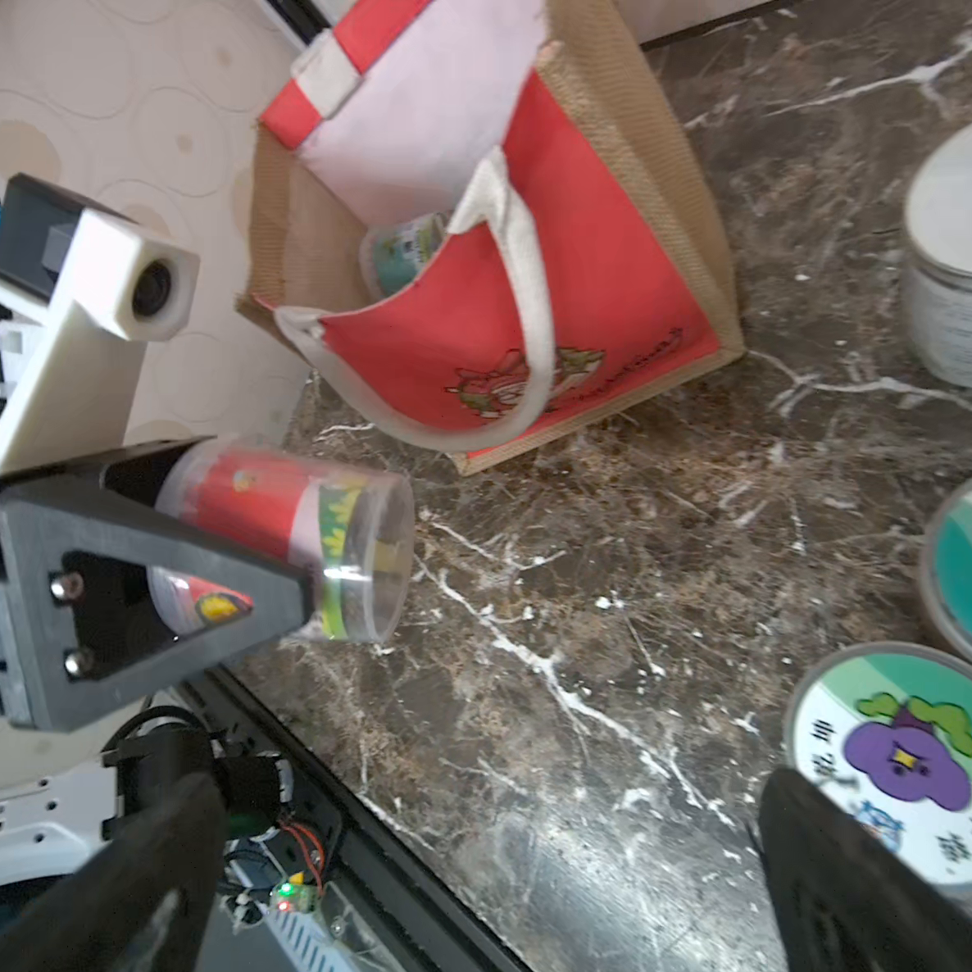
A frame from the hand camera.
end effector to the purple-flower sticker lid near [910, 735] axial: 8.9 cm
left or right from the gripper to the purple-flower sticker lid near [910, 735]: right
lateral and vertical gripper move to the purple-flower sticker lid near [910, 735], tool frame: right by 16.2 cm / down by 8.7 cm
